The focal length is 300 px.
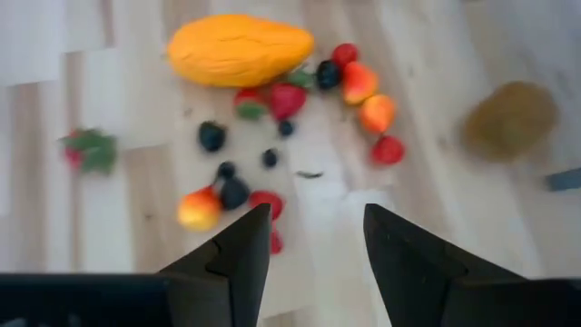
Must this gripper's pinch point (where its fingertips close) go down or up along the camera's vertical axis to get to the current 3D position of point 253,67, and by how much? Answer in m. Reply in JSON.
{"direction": "up", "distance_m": 0.094}

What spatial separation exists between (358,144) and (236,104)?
4.43 inches

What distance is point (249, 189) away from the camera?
0.24 m

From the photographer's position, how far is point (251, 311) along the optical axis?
7.8 centimetres

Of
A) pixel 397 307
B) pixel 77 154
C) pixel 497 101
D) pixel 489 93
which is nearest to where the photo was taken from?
pixel 397 307

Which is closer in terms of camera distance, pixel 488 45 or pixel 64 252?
pixel 64 252

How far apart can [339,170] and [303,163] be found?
1.27 inches

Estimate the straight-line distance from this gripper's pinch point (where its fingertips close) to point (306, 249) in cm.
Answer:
13.9

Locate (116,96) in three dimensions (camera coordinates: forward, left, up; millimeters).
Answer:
(256, 151, 59)

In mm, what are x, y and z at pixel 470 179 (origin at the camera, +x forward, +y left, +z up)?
(268, -165, -13)

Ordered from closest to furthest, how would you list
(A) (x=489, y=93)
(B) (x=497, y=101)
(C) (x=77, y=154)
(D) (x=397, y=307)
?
1. (D) (x=397, y=307)
2. (C) (x=77, y=154)
3. (B) (x=497, y=101)
4. (A) (x=489, y=93)

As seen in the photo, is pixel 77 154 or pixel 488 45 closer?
pixel 77 154

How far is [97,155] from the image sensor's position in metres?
0.22

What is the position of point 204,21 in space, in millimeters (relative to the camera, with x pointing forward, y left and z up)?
(226, 65, 110)

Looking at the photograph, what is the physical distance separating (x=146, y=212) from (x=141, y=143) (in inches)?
2.27

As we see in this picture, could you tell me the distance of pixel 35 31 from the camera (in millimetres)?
265

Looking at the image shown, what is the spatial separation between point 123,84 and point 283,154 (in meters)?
0.15

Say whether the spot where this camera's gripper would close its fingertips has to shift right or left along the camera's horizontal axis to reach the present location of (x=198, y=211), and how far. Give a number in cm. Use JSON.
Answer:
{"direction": "left", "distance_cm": 7.7}

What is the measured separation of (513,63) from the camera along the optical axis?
1.003ft

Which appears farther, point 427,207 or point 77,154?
point 427,207

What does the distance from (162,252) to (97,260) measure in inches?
1.91

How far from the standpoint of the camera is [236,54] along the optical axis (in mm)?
222

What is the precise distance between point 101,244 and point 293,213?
152 mm

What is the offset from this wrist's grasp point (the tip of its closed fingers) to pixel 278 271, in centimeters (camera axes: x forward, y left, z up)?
(12.4, 2.0, -6.5)

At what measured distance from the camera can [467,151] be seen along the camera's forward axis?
0.901 ft

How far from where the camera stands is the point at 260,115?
0.26 metres

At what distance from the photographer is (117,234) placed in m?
0.23
